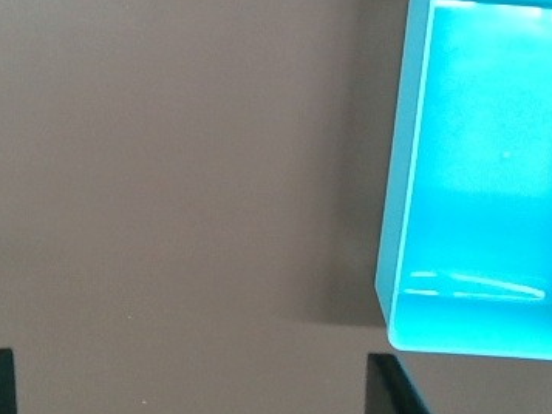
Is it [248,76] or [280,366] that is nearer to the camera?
[248,76]

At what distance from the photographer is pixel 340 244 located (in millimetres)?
611

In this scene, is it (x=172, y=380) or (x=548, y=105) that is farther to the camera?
(x=172, y=380)

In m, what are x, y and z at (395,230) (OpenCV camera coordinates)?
(0.103, 0.020, 0.534)

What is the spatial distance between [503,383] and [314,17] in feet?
1.40

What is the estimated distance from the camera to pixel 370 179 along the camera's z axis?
596 millimetres

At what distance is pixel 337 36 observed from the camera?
0.56m

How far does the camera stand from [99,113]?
564mm

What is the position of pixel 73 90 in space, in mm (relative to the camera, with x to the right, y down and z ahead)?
(-195, -112, 557)

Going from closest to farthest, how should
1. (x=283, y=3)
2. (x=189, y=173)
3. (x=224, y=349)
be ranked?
(x=283, y=3) → (x=189, y=173) → (x=224, y=349)

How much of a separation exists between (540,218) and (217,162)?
325mm

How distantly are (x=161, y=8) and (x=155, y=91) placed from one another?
7.9cm

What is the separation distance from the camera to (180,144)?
22.69 inches

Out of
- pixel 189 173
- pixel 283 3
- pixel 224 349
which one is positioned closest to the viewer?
pixel 283 3

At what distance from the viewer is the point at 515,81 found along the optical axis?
57.7 cm

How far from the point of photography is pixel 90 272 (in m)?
0.60

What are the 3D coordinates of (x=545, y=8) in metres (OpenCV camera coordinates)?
(0.252, -0.187, 0.561)

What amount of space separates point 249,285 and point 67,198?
0.20 m

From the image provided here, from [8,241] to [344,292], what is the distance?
0.34m

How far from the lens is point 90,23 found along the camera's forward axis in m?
0.54

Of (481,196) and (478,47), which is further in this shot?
(481,196)

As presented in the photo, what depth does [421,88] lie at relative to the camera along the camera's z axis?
1.561ft

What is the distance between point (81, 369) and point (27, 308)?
0.284 feet
